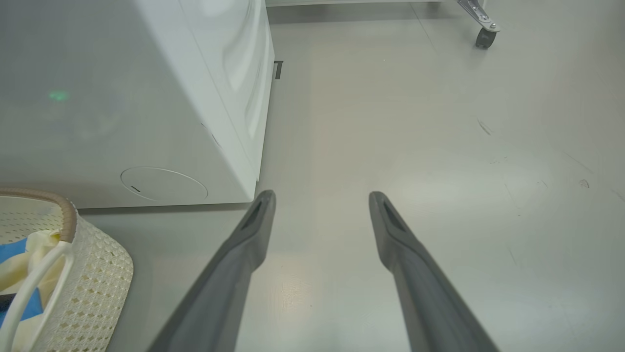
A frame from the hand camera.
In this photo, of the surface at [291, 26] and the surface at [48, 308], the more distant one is the surface at [291, 26].
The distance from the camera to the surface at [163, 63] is 0.179 meters.
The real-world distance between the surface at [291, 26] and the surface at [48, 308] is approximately 0.866 meters.
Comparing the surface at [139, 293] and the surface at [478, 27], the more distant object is the surface at [478, 27].
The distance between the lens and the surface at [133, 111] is 0.216 meters.
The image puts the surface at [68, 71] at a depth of 0.178 meters.
